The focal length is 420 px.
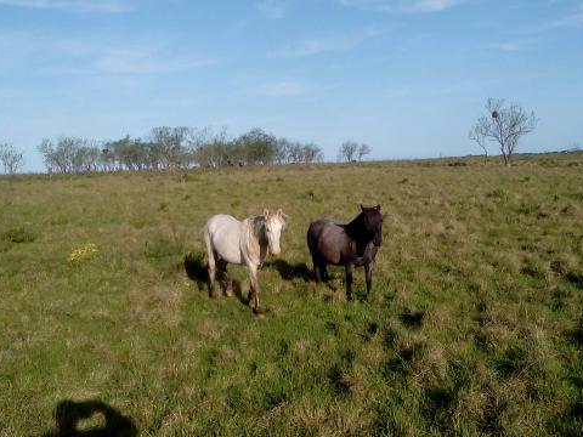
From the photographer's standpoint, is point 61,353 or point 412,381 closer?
point 412,381

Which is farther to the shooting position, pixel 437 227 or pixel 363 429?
pixel 437 227

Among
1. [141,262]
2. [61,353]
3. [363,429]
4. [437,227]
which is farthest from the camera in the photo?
[437,227]

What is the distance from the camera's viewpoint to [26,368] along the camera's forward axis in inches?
233

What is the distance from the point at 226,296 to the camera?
28.9 ft

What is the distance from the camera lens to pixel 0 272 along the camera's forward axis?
10.3 m

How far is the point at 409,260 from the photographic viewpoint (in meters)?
10.2

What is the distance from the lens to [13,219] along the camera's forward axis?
18468 mm

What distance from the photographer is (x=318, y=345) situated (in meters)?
6.22

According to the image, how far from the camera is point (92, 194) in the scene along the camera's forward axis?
29.0m

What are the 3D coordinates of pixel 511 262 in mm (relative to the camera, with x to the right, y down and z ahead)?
(5171, 1041, 9405)

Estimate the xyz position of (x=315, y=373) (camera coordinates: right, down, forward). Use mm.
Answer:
(319, 2035, 5472)

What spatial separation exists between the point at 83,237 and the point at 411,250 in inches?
416

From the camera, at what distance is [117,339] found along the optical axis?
6.86m

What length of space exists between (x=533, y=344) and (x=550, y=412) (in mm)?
1440

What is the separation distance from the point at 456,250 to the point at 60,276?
9708 millimetres

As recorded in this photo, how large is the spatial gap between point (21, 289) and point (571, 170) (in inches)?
1539

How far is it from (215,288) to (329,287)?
2.44 metres

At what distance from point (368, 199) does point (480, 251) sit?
1035 cm

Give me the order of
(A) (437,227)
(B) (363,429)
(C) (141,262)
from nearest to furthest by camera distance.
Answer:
(B) (363,429) < (C) (141,262) < (A) (437,227)

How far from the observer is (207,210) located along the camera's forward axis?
19.6 m

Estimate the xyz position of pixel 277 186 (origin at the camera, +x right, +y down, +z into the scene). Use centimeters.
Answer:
(-89, -216, 2826)
